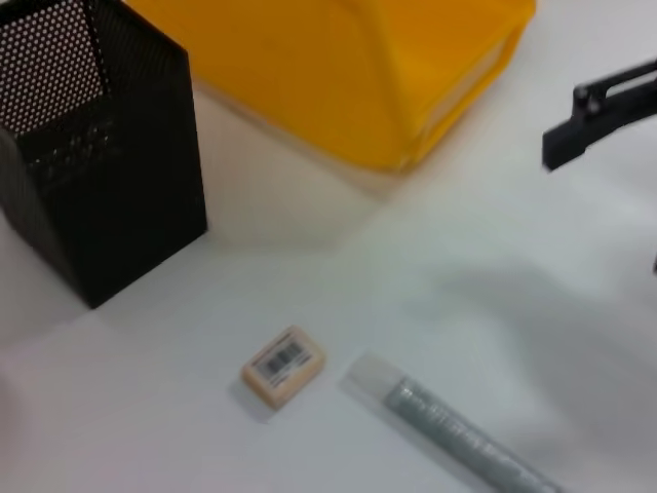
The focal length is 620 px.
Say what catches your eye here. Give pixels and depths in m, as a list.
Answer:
- glue stick (452, 432): 0.264 m
- bin (349, 62): 0.298 m
- eraser (282, 364): 0.273 m
- pen holder (93, 154): 0.232 m

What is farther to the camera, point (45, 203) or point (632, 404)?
point (632, 404)

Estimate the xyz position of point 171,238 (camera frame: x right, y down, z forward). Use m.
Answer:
(-0.073, -0.005, 0.306)

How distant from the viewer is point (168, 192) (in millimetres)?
281

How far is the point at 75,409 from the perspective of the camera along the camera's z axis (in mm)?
267

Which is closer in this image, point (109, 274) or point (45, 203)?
point (45, 203)

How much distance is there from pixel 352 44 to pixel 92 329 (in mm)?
177

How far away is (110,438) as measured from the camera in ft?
0.857

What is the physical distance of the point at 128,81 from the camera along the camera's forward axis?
28.4 centimetres

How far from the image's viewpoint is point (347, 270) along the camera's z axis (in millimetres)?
322

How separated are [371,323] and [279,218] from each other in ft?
0.258

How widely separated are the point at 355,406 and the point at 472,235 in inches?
4.82

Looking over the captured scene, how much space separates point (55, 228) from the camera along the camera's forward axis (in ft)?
0.803

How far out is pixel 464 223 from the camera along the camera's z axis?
0.349 meters

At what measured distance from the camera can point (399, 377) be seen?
0.284m

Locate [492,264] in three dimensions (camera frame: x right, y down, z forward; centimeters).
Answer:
(9.1, 0.8, 33.3)

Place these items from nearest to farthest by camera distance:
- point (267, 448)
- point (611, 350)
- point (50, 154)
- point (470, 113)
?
1. point (50, 154)
2. point (267, 448)
3. point (611, 350)
4. point (470, 113)

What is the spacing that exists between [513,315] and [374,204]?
9.6 centimetres
